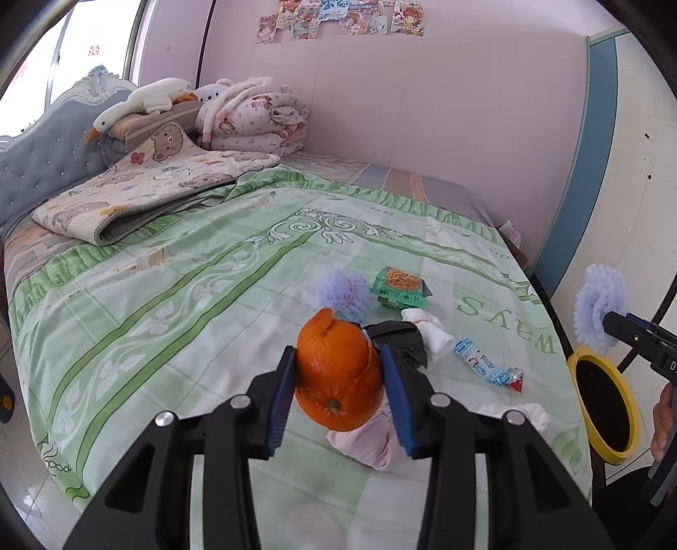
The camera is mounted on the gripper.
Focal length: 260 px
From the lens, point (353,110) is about 55.3 in away.
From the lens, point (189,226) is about 18.8 in away.
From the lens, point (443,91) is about 45.2 in away.
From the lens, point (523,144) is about 44.4 in away.
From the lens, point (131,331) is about 9.2 in away.
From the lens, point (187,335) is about 10.1 in away.
